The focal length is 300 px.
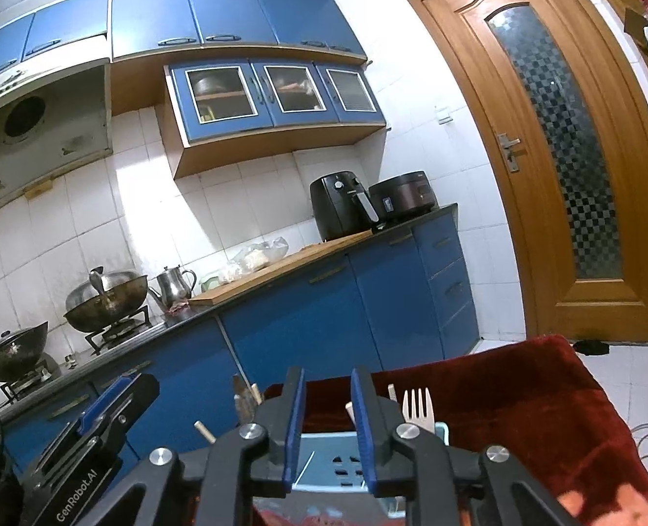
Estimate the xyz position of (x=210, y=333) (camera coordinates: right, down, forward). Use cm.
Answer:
(-29.0, 17.4, 70.4)

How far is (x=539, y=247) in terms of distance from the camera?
3.676ft

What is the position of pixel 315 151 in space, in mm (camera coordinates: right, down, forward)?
(-48, -627, 1595)

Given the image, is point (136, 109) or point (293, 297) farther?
point (136, 109)

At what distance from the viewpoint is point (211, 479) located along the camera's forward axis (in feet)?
0.174

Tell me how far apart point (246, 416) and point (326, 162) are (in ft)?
5.106

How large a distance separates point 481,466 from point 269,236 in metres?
1.373

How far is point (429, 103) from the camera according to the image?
1300mm

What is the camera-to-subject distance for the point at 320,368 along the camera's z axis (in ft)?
2.893

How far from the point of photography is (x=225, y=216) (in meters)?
1.274

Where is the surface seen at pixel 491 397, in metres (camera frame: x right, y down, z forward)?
(0.222, 0.170, 0.319)

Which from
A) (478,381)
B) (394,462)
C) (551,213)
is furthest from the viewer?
(551,213)

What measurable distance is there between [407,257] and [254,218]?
2.300 feet

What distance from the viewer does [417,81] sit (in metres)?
1.295

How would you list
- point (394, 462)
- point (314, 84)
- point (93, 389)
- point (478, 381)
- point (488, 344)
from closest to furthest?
point (394, 462)
point (478, 381)
point (93, 389)
point (314, 84)
point (488, 344)

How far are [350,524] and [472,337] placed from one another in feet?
5.016

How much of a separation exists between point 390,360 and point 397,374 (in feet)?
2.056

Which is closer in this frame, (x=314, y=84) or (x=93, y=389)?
(x=93, y=389)

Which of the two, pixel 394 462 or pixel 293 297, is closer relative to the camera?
pixel 394 462

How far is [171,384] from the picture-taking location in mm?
625

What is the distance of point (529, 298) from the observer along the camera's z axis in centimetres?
121.7

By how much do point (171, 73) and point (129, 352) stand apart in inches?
39.69

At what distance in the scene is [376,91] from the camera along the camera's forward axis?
1.496 metres
